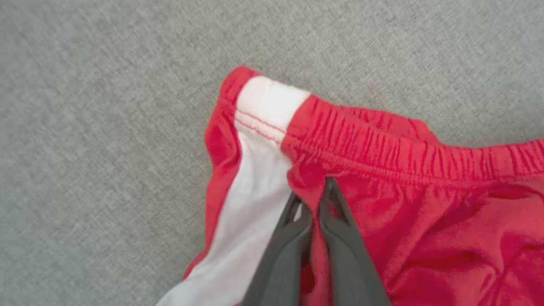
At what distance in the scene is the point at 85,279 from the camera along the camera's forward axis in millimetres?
127

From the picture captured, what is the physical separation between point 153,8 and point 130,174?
0.073 meters

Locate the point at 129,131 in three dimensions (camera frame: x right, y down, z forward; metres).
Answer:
(-0.061, -0.009, 0.125)

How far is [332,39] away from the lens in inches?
5.12

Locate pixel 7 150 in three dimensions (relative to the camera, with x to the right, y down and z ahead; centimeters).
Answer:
(-11.2, -0.1, 12.5)

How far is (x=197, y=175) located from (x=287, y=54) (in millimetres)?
69

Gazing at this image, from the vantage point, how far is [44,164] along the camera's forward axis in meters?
0.125

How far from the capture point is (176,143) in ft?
0.413

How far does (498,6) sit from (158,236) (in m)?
0.214

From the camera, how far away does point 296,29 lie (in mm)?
129

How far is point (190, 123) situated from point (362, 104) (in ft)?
0.264

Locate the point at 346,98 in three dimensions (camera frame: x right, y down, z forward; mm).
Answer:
(36, -26, 130)

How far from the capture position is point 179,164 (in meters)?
0.126

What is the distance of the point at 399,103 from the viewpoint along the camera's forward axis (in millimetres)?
132

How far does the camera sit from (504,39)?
13.9 cm

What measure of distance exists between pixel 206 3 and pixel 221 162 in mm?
71

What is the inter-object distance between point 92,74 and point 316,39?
0.324 feet

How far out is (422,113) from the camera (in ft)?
0.436
